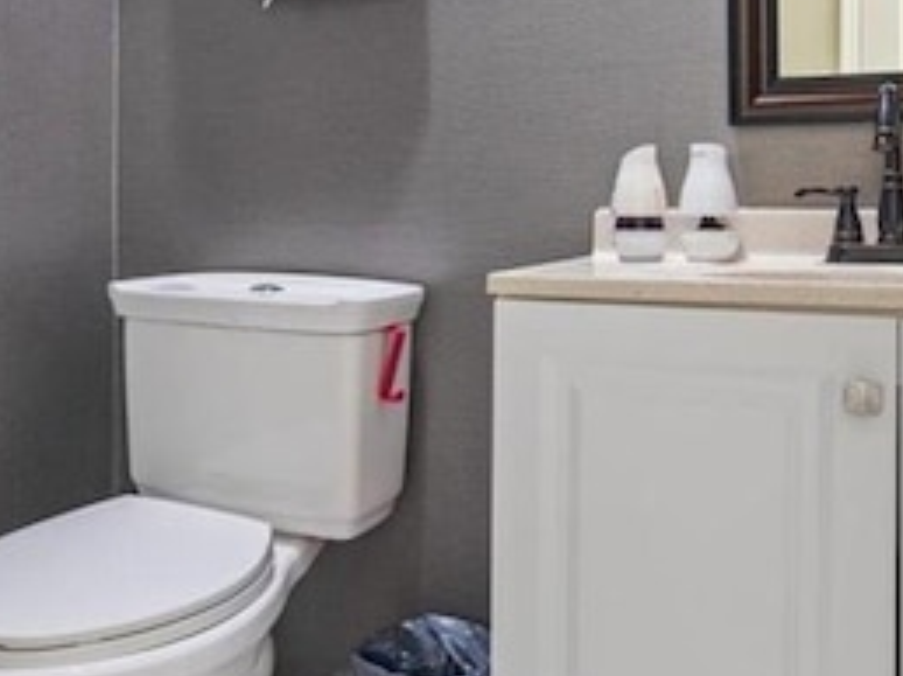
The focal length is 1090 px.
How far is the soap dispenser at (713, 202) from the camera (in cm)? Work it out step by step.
Edges: (702, 142), (712, 263)
Real span ≈ 16.0 cm
Apparent span = √((712 − 702)² + (263 − 142)²) = 121 px
Depth = focal length × real span ÷ apparent span = 1090 × 16.0 ÷ 121 = 144.1 cm
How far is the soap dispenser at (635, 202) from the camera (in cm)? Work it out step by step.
Edges: (638, 145), (638, 262)
Real span ≈ 15.6 cm
Apparent span = 262 − 145 = 117 px
Depth = focal length × real span ÷ apparent span = 1090 × 15.6 ÷ 117 = 145.3 cm
